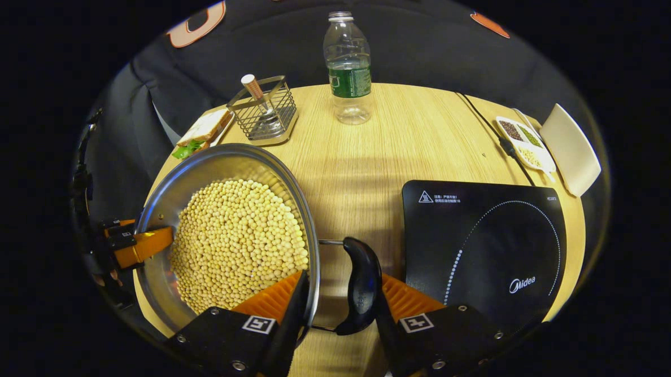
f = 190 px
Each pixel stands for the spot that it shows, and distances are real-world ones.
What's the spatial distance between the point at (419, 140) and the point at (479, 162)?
~12.5cm
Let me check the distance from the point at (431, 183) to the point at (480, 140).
~23.5cm
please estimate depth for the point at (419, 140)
~28.6cm
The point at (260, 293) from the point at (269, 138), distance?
~29.0cm
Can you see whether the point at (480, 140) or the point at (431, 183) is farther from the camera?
the point at (480, 140)
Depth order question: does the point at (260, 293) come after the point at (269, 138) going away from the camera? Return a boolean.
false
